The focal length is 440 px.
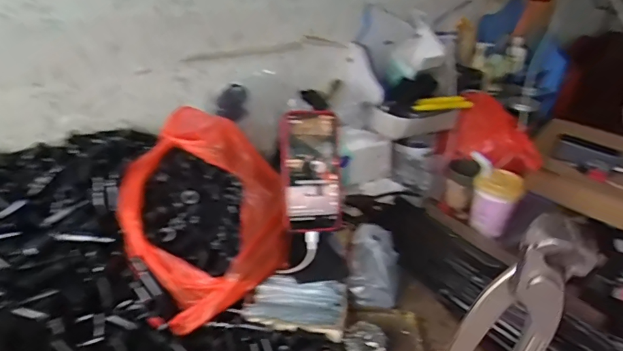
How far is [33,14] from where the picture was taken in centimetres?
67.1

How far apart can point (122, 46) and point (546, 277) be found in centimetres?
77.0

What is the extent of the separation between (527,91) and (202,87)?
36.59 inches

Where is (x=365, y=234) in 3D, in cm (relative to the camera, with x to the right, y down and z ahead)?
(8.0, 8.6, 64.3)

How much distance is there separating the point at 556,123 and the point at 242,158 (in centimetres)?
92.7

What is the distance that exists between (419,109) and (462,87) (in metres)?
0.188

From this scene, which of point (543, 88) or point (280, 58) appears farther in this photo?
point (543, 88)

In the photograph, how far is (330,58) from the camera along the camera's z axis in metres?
0.973

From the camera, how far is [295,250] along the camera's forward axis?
0.621m

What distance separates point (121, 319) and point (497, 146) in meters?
0.787

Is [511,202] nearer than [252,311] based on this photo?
No

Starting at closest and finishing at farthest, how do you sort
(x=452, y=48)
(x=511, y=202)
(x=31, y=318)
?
(x=31, y=318) < (x=511, y=202) < (x=452, y=48)

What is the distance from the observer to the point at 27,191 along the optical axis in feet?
2.089

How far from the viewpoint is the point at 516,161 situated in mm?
942

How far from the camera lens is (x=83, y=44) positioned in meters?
0.729

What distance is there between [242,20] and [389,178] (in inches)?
16.95

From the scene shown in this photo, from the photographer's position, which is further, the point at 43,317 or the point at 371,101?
the point at 371,101

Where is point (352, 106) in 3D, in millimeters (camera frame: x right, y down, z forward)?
(88, -148, 937)

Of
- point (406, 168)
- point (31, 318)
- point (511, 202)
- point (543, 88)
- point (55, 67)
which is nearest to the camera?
point (31, 318)

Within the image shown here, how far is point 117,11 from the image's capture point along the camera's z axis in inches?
29.05

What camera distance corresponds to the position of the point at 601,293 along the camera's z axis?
1.251 metres

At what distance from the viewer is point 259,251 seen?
0.568m

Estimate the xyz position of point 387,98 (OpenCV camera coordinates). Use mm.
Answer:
(164, -165, 937)
